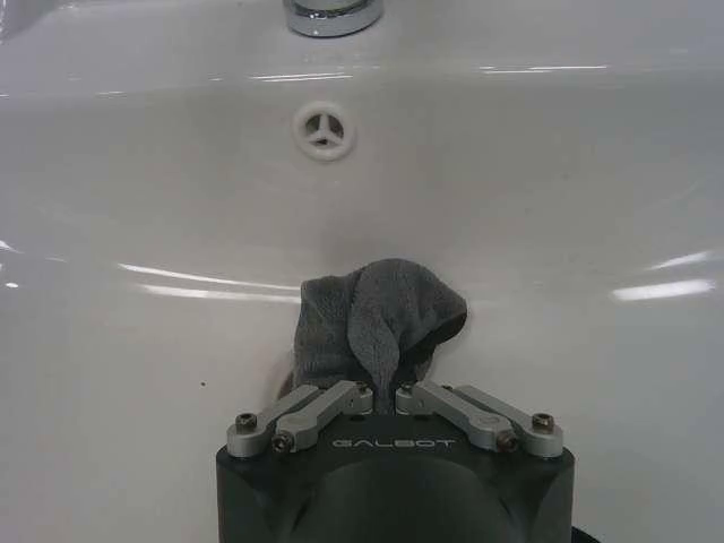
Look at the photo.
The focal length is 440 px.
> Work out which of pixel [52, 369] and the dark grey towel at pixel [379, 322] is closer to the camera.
the dark grey towel at pixel [379, 322]
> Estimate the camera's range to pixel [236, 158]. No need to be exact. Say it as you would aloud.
twenty-one centimetres
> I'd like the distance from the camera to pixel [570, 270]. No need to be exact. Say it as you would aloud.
twenty-three centimetres
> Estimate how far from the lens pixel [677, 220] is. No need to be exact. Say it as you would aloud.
twenty-one centimetres
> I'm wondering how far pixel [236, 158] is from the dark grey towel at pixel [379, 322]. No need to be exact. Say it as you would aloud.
eleven centimetres
